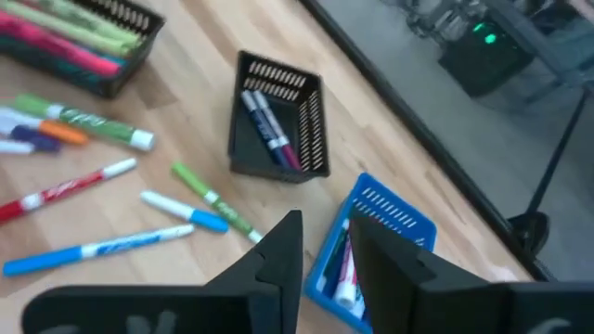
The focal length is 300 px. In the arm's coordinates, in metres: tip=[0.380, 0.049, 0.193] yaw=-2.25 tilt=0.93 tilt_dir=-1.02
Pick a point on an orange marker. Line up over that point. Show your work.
Orange marker: pixel (60, 131)
Spot straight below the gripper: (215, 288)
Error right in the picture ≈ -0.162 m
Error up in the picture ≈ 0.125 m
Picture right, in the arm's axes = (cos(yaw), sin(yaw)) = (cos(-2.25), sin(-2.25)) = (-0.628, -0.778)
Picture up, in the arm's axes = (-sin(yaw), cos(yaw)) = (0.778, -0.628)
Move = error right · picture right + error up · picture up = -0.162 · (-0.628, -0.778) + 0.125 · (0.778, -0.628) = (0.199, 0.048) m
Target = tip + move = (0.380, 0.049) + (0.199, 0.048) = (0.579, 0.097) m
Distance to move = √(0.199² + 0.048²) = 0.205 m
Already lined up (within 0.02 m)? 0.205 ≥ 0.02, so no
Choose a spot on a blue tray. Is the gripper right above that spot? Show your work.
Blue tray: pixel (372, 199)
Spot straight below the gripper: (215, 288)
Error right in the picture ≈ 0.166 m
Error up in the picture ≈ 0.107 m
Picture right, in the arm's axes = (cos(yaw), sin(yaw)) = (cos(-2.25), sin(-2.25)) = (-0.628, -0.778)
Picture up, in the arm's axes = (-sin(yaw), cos(yaw)) = (0.778, -0.628)
Move = error right · picture right + error up · picture up = 0.166 · (-0.628, -0.778) + 0.107 · (0.778, -0.628) = (-0.021, -0.196) m
Target = tip + move = (0.380, 0.049) + (-0.021, -0.196) = (0.359, -0.147) m
Distance to move = √((-0.021)² + (-0.196)²) = 0.197 m
Lined up (within 0.02 m)? 0.197 ≥ 0.02, so no
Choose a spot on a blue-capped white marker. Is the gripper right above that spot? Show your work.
Blue-capped white marker: pixel (195, 216)
Spot straight below the gripper: (215, 288)
Error right in the picture ≈ -0.030 m
Error up in the picture ≈ 0.062 m
Picture right, in the arm's axes = (cos(yaw), sin(yaw)) = (cos(-2.25), sin(-2.25)) = (-0.628, -0.778)
Picture up, in the arm's axes = (-sin(yaw), cos(yaw)) = (0.778, -0.628)
Move = error right · picture right + error up · picture up = -0.030 · (-0.628, -0.778) + 0.062 · (0.778, -0.628) = (0.067, -0.016) m
Target = tip + move = (0.380, 0.049) + (0.067, -0.016) = (0.447, 0.033) m
Distance to move = √(0.067² + (-0.016)²) = 0.069 m
Lined up (within 0.02 m)? 0.069 ≥ 0.02, so no
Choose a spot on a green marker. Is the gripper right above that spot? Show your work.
Green marker: pixel (32, 105)
Spot straight below the gripper: (215, 288)
Error right in the picture ≈ -0.188 m
Error up in the picture ≈ 0.144 m
Picture right, in the arm's axes = (cos(yaw), sin(yaw)) = (cos(-2.25), sin(-2.25)) = (-0.628, -0.778)
Picture up, in the arm's axes = (-sin(yaw), cos(yaw)) = (0.778, -0.628)
Move = error right · picture right + error up · picture up = -0.188 · (-0.628, -0.778) + 0.144 · (0.778, -0.628) = (0.230, 0.056) m
Target = tip + move = (0.380, 0.049) + (0.230, 0.056) = (0.610, 0.105) m
Distance to move = √(0.230² + 0.056²) = 0.237 m
Lined up (within 0.02 m)? 0.237 ≥ 0.02, so no
